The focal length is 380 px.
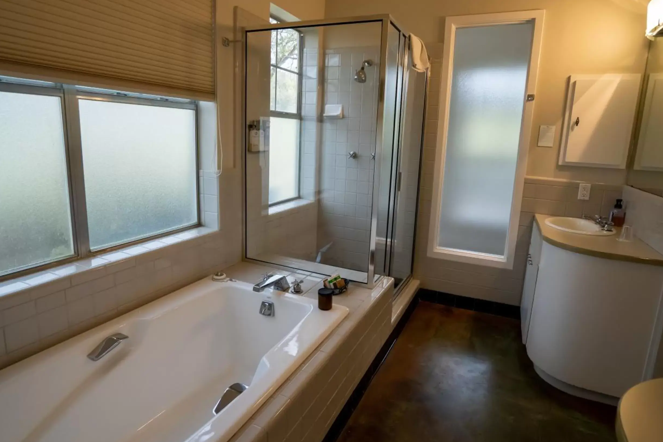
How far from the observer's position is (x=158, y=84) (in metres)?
1.76

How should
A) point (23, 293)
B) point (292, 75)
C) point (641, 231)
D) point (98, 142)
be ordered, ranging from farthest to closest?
point (292, 75)
point (641, 231)
point (98, 142)
point (23, 293)

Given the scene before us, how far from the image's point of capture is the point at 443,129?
2900mm

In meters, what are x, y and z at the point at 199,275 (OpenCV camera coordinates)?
(-0.75, 0.30, 2.18)

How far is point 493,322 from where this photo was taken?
2896 mm

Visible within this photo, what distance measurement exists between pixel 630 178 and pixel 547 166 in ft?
1.60

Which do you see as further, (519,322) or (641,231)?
(519,322)

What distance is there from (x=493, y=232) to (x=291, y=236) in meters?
1.62

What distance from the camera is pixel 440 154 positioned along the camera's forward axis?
294cm

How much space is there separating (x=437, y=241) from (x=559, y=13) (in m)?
1.82

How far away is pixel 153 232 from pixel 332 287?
3.27ft

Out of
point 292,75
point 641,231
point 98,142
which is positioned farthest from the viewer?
point 292,75

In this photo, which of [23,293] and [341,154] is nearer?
[23,293]

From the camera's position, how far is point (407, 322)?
2.86 meters

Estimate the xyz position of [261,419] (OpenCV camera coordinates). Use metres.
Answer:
(-0.22, 0.61, 1.21)

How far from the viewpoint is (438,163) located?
2957mm

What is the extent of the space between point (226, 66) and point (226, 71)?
0.03m

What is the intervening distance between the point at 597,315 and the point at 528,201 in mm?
1029

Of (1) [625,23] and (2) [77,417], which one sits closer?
(2) [77,417]

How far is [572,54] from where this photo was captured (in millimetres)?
2480

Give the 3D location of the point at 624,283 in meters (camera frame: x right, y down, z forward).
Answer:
(1.46, 0.31, 1.87)

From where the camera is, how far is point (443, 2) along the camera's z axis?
2.74m

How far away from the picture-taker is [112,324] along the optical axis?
1649mm
